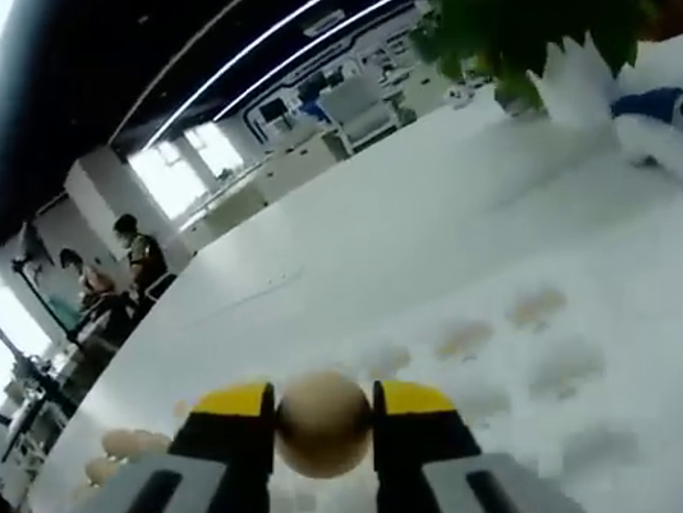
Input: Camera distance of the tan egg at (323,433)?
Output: 9.3 centimetres
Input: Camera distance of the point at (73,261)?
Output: 219.3 centimetres
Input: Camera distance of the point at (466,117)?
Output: 63.6 centimetres
